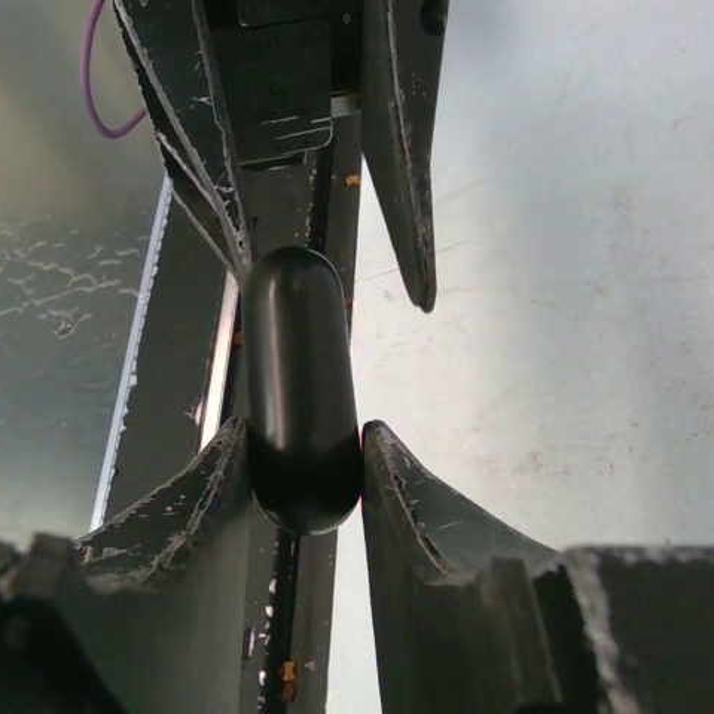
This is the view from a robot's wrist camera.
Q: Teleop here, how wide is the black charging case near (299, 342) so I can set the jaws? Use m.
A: around 0.022 metres
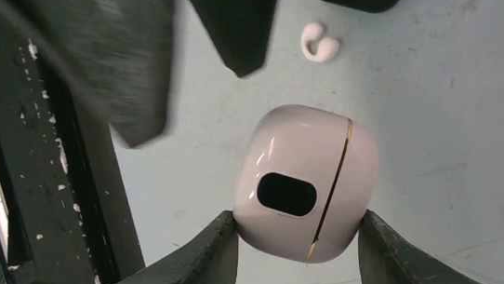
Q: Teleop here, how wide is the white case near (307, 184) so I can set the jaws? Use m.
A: around 0.042 metres
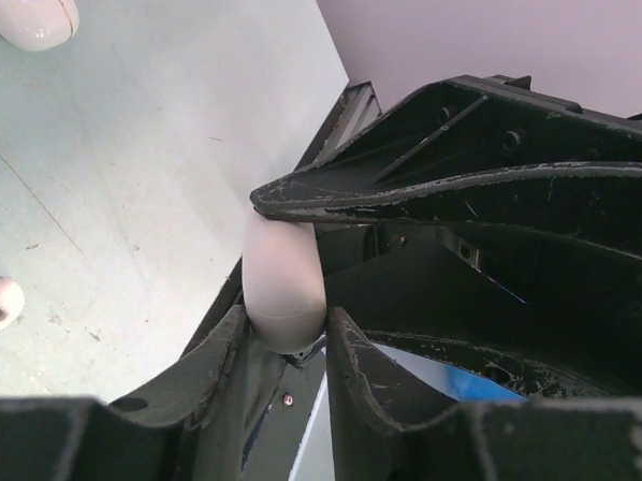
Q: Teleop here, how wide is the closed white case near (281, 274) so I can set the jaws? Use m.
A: around 0.023 metres
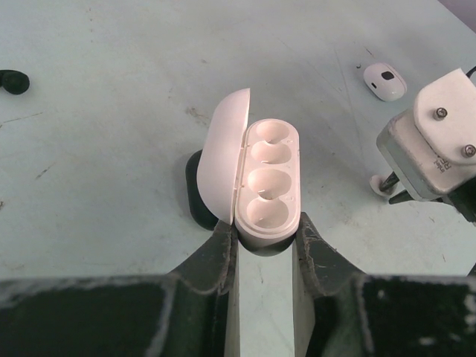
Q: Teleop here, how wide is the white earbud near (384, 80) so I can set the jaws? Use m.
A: around 0.055 metres
